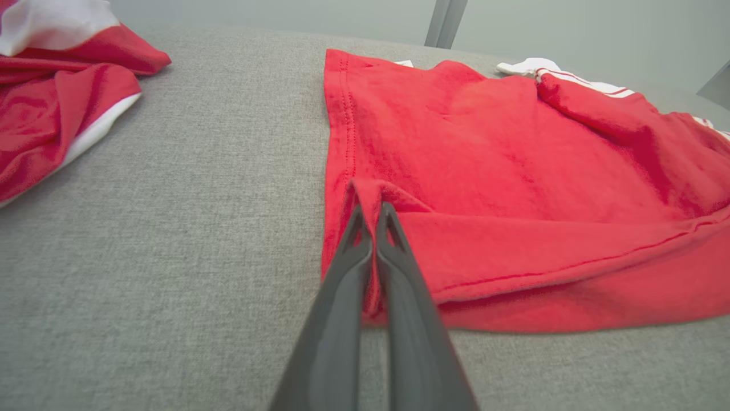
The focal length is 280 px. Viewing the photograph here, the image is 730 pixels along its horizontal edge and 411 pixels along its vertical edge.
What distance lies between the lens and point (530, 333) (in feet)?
0.422

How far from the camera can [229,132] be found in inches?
6.92

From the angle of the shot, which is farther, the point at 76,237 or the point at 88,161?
the point at 88,161

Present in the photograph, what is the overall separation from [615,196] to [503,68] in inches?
7.01

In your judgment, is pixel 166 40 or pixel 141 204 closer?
pixel 141 204

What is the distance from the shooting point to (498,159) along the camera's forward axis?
7.45 inches

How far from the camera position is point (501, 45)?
0.677 metres

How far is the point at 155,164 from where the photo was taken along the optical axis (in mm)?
152

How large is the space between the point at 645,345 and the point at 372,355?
0.459 feet

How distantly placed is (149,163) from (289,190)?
80mm

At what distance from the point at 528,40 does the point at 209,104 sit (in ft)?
2.559

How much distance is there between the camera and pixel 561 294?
134 millimetres

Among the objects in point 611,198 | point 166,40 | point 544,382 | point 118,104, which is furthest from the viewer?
point 166,40

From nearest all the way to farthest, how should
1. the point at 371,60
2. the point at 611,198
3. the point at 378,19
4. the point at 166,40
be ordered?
the point at 611,198
the point at 371,60
the point at 166,40
the point at 378,19

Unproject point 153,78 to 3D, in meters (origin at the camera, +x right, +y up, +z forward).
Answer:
(-0.161, 0.090, 0.206)

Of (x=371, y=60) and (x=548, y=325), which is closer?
(x=548, y=325)

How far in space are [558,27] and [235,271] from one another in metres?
0.880

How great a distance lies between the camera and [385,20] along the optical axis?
59.7 centimetres

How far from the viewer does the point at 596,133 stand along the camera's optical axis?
233mm

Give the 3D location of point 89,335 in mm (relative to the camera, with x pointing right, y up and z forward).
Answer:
(-105, -53, 100)

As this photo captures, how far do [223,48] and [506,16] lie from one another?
654mm

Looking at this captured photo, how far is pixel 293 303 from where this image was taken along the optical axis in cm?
11.8

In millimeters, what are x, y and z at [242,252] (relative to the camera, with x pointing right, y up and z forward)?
(-57, -26, 128)
